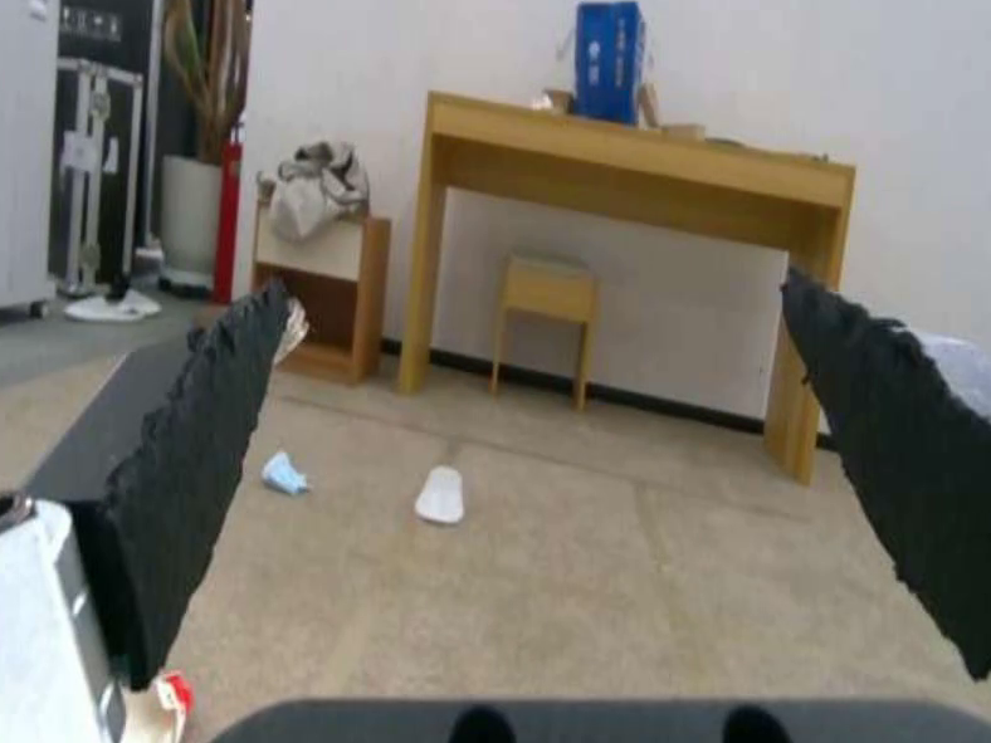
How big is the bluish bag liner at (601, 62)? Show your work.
Physical size ≈ 21.7 cm
Opposite edges: (575, 62), (642, 62)
Size in the image = 642 − 575 = 67 px
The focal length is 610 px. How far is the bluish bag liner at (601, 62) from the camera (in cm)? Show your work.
Distance = focal length × physical size / size in the image = 610 × 21.7 / 67 = 197.6 cm
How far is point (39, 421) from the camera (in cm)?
143.1
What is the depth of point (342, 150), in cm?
210.7
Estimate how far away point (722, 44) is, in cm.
231.5
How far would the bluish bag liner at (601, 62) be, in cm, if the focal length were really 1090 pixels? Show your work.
Distance = focal length × physical size / size in the image = 1090 × 21.7 / 67 = 353.0 cm
